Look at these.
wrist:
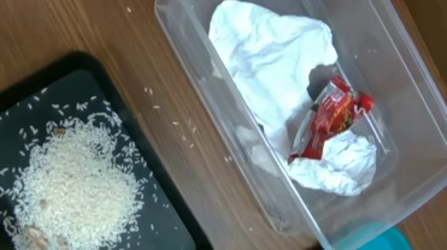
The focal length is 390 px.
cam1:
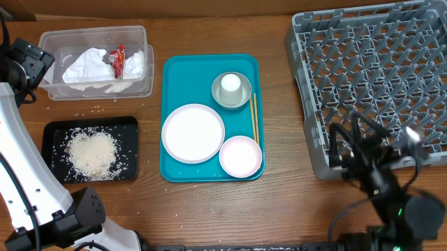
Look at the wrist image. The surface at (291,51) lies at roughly 17.8 in from the camera.
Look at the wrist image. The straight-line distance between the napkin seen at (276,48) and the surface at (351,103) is 4.5 in.
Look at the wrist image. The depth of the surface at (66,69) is 16.1 in.
